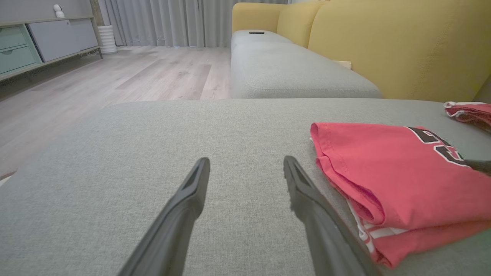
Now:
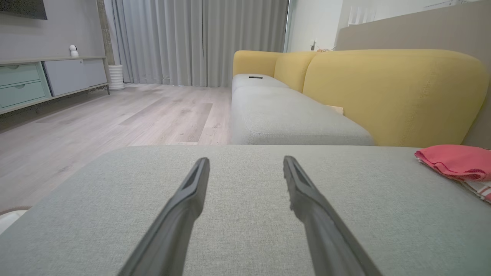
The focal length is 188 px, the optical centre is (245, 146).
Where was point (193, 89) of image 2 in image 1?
[190, 50]
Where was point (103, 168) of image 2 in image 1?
[96, 123]
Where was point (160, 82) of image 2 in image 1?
[154, 43]
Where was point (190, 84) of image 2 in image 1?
[186, 45]
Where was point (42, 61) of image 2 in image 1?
[26, 23]
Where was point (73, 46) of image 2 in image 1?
[57, 5]
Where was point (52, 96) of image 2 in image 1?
[43, 62]
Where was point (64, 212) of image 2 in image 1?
[59, 163]
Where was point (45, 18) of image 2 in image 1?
out of view
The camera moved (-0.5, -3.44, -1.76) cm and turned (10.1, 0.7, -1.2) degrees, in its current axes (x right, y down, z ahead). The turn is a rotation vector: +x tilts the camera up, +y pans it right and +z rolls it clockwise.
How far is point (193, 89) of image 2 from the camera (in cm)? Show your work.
Same point in image 1: (190, 50)
Lens distortion: small
Corrected for the turn = (190, 50) rotated by (-10.1, -0.7, 1.2) degrees = (193, 87)
Shift in y = 87 - 89 = -2 px, too small to triangulate
Depth ~ 336.9 cm
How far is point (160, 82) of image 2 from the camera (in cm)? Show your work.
Same point in image 1: (154, 43)
Lens distortion: small
Corrected for the turn = (154, 43) rotated by (-10.1, -0.7, 1.2) degrees = (160, 81)
Shift in y = 81 - 82 = -1 px, too small to triangulate
Depth ~ 362.2 cm
